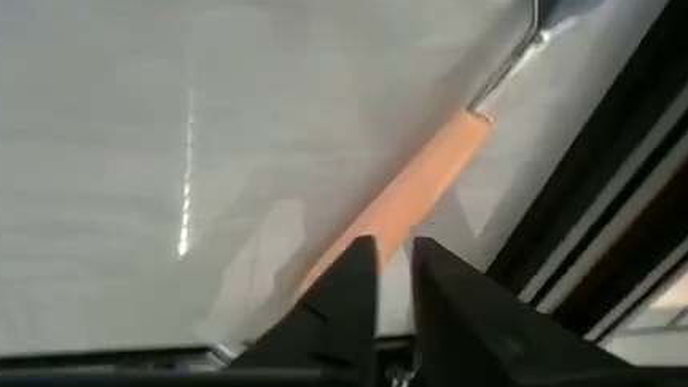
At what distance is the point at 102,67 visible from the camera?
0.333ft

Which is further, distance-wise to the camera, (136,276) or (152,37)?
(136,276)

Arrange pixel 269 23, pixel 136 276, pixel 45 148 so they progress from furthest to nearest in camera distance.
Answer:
pixel 136 276, pixel 45 148, pixel 269 23

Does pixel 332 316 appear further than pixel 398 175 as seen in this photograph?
No

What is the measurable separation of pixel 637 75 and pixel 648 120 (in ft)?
0.040

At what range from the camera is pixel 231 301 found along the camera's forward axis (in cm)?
17.2

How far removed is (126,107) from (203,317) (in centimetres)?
9.2

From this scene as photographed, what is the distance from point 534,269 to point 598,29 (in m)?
0.083

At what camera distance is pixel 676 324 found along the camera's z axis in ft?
0.716

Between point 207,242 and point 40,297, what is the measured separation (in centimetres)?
6.2

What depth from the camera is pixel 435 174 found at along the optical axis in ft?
0.423

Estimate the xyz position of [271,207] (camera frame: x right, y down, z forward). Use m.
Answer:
(-0.019, 0.004, 0.137)

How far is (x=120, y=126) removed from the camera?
112 millimetres

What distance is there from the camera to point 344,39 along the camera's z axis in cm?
10.0

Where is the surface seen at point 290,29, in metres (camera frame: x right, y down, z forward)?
(-0.010, -0.031, 0.097)

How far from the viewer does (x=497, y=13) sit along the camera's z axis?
3.91 inches

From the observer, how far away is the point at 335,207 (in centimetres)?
14.0

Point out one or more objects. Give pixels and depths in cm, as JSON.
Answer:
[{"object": "fork", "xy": [488, 101], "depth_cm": 11.5}]
